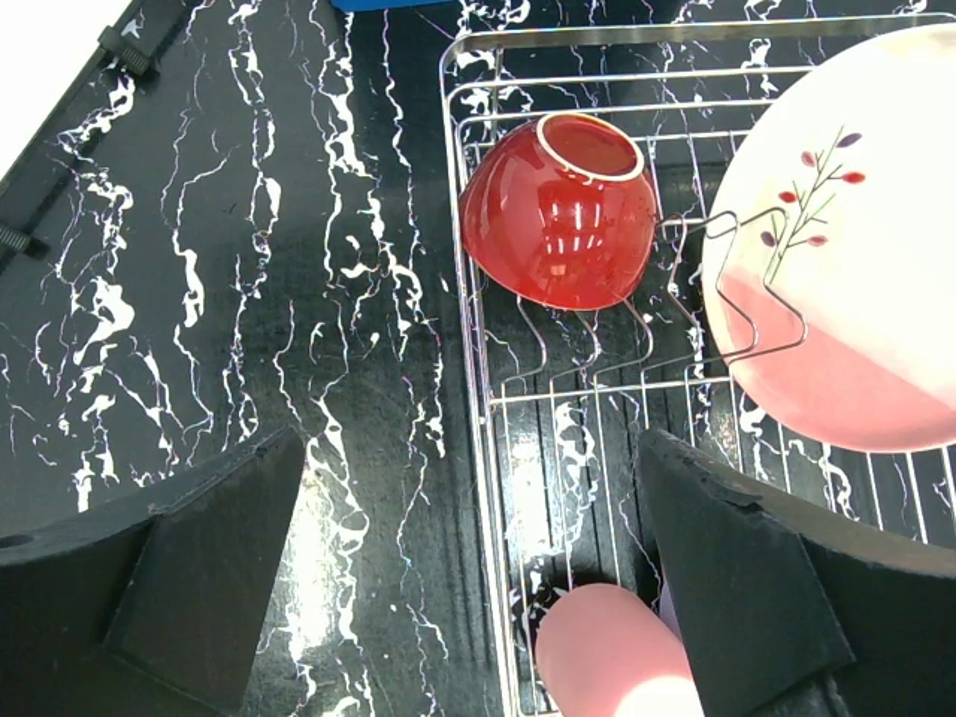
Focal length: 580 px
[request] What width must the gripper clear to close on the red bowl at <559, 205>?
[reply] About 10.2cm, judging by the image.
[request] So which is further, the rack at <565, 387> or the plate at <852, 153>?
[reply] The rack.
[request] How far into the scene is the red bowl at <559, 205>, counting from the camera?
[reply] Estimated at 28.7cm.
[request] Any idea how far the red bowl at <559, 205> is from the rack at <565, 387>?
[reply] It's about 14.6cm.
